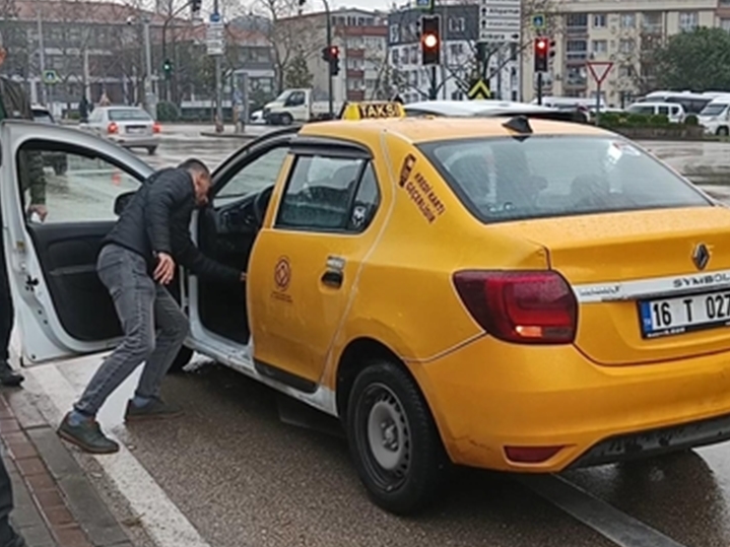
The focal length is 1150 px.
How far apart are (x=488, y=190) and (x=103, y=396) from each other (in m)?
2.23

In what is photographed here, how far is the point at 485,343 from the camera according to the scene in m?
4.11

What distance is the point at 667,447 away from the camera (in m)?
4.28

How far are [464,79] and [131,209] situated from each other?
5091 cm

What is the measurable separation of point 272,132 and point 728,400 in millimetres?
3058

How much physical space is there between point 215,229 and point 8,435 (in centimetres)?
157

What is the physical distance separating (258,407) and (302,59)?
7188cm

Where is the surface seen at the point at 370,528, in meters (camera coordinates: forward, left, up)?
(4.62, -0.02, -1.03)

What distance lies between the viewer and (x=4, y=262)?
671 cm

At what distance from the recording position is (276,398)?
6606mm

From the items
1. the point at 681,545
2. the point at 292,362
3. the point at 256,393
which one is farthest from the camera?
the point at 256,393

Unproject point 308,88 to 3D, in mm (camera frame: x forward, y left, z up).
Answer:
(75169, 3712, 12092)

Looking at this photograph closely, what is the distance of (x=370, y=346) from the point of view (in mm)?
4795

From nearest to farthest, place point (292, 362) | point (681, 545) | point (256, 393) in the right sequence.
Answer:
point (681, 545), point (292, 362), point (256, 393)

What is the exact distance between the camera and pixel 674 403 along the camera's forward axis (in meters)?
4.23

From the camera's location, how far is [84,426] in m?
5.61

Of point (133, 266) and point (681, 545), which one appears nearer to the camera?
point (681, 545)

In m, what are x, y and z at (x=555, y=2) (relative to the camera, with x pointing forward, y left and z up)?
(70.68, -11.79, 16.74)

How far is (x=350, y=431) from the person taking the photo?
16.3ft

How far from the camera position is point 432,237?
4529 mm

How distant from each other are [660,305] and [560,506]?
1.09m

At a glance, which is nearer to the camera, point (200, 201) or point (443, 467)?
point (443, 467)

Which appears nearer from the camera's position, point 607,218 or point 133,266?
point 607,218
